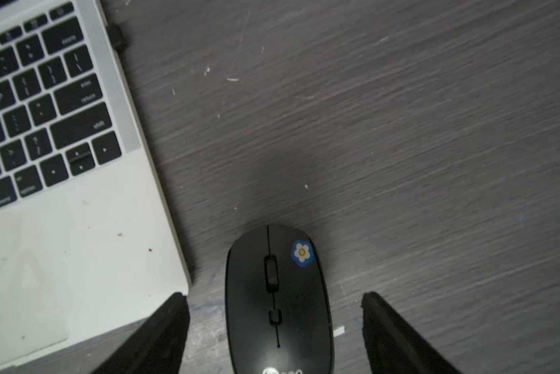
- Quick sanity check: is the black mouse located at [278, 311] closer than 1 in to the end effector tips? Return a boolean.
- True
